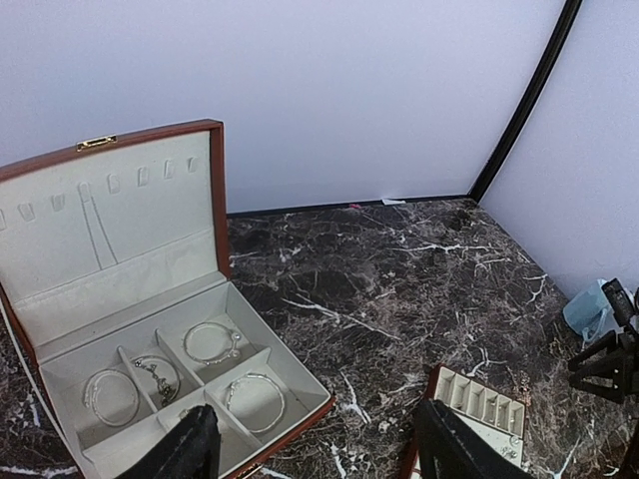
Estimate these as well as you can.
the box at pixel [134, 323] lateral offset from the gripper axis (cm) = left 18
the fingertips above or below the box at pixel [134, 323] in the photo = below
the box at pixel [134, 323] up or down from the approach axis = down
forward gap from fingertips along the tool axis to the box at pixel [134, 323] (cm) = 18
